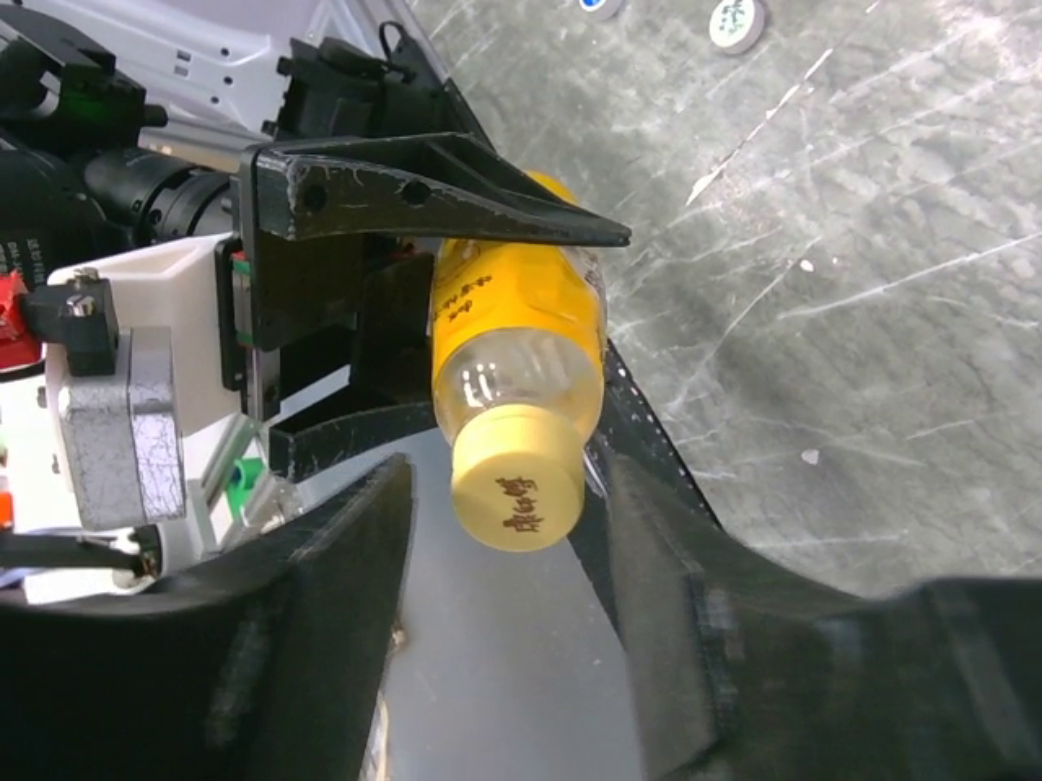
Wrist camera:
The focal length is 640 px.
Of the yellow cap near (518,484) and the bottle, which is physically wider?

bottle

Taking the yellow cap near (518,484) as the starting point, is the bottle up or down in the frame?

up

